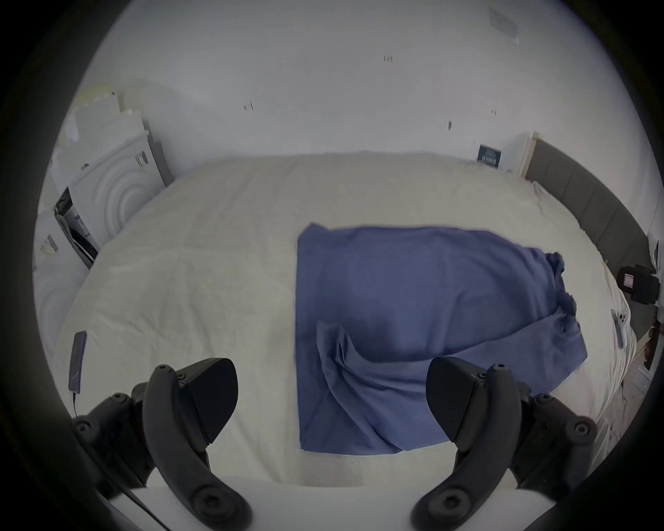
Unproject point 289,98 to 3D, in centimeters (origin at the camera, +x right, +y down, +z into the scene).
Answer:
(-19.3, -76.2, 66.0)

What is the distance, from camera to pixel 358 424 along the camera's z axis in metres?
0.169

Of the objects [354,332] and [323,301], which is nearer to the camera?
[354,332]

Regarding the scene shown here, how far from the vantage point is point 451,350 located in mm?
217

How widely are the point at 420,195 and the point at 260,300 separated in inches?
18.70

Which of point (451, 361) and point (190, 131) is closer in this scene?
point (451, 361)

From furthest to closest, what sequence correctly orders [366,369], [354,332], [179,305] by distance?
[179,305] > [354,332] > [366,369]

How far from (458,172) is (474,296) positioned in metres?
0.633

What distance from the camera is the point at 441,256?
327mm

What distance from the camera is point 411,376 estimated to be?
0.202 m

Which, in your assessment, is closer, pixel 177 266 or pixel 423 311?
pixel 423 311

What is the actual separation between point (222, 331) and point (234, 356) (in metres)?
0.045

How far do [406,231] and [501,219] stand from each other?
13.64 inches

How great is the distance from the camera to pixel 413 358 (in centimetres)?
21.6

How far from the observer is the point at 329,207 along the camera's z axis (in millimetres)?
436

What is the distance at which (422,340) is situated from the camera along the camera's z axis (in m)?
0.230

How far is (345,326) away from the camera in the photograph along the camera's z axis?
249mm

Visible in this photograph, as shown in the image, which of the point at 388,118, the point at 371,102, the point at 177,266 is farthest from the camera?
the point at 388,118

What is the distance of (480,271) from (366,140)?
2.641ft

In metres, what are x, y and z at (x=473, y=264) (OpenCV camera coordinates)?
(0.268, -0.004, 0.312)

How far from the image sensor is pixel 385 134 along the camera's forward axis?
78.4 centimetres

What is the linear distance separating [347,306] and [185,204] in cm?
61.1

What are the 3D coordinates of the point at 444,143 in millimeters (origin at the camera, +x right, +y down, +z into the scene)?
(581, -636, 777)
